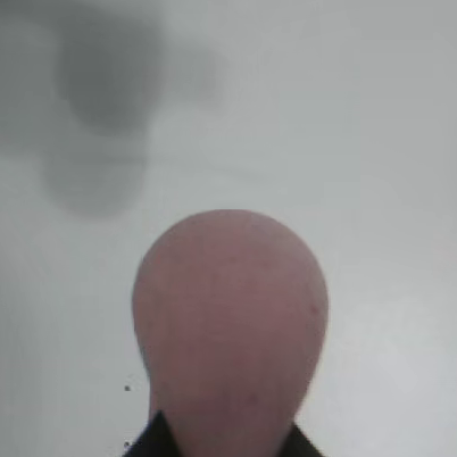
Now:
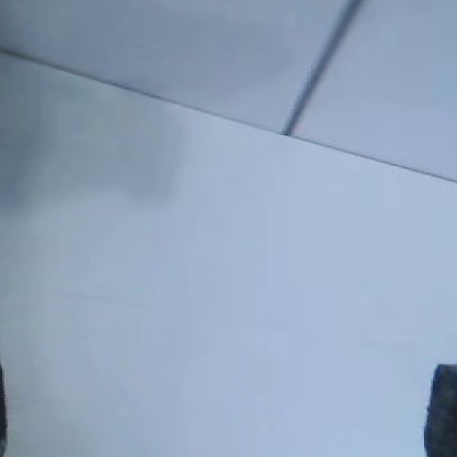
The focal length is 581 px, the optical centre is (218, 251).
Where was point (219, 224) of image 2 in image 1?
out of view
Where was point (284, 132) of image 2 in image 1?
out of view
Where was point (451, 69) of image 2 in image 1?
out of view
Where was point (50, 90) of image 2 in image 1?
out of view
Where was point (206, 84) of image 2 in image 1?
out of view
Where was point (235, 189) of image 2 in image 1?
out of view
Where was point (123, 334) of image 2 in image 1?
out of view
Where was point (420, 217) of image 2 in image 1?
out of view
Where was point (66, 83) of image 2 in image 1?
out of view
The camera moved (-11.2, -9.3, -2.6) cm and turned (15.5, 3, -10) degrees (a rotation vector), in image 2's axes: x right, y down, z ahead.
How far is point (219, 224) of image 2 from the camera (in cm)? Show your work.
Same point in image 1: out of view, so can't triangulate
Depth by eye ≈ 33.6 cm
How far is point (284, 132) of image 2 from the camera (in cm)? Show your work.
Same point in image 1: out of view, so can't triangulate
Depth by eye ≈ 34.4 cm
